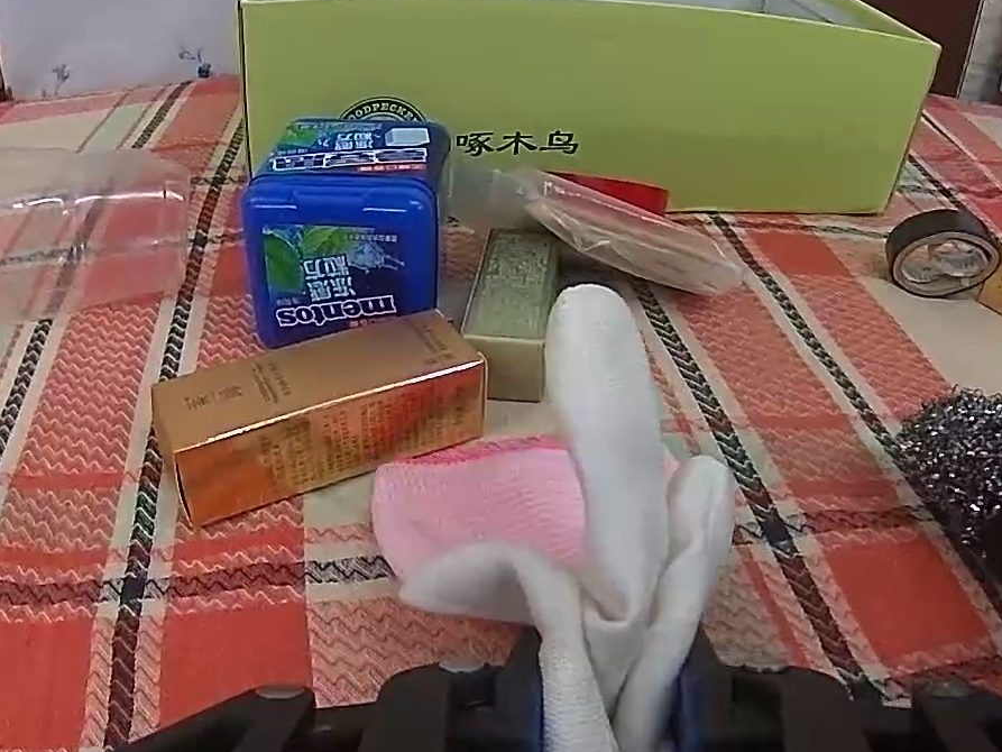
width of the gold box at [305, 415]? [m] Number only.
0.035
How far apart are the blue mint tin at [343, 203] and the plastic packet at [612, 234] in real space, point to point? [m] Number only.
0.079
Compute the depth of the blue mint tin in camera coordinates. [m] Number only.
0.204
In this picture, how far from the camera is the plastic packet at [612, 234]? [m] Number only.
0.241
